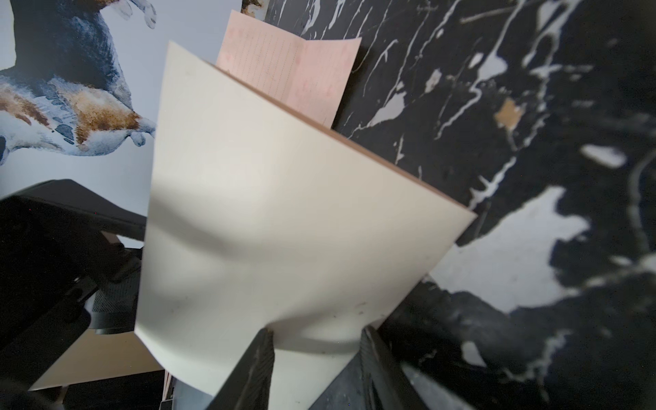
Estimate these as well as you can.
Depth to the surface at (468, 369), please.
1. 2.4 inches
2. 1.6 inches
1
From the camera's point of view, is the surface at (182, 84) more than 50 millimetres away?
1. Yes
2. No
1
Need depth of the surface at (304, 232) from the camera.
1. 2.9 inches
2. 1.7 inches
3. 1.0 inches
1
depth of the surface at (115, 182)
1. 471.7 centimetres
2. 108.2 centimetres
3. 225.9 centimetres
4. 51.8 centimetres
4
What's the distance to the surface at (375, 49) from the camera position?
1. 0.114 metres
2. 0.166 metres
1
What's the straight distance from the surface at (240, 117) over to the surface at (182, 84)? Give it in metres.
0.019 metres.
